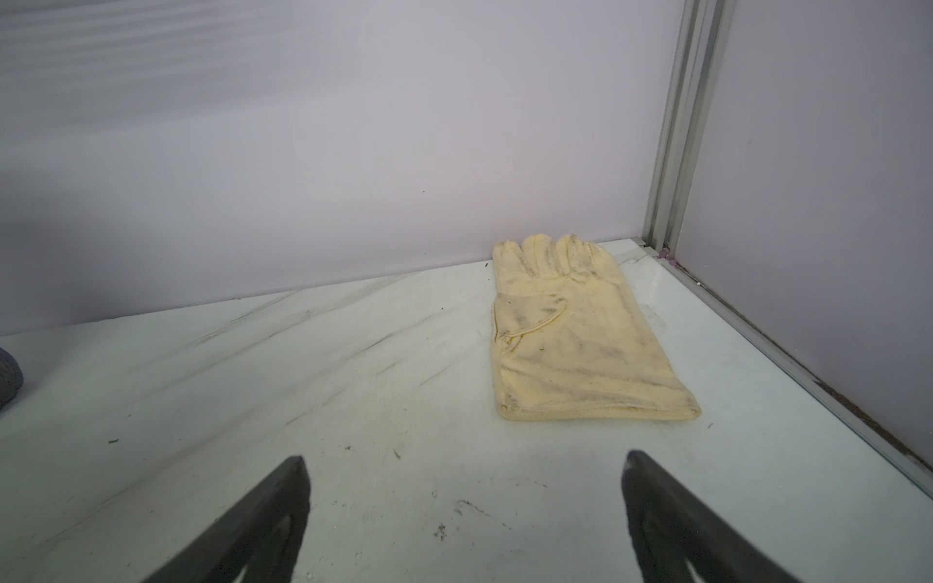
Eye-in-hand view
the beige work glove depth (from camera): 0.280 meters
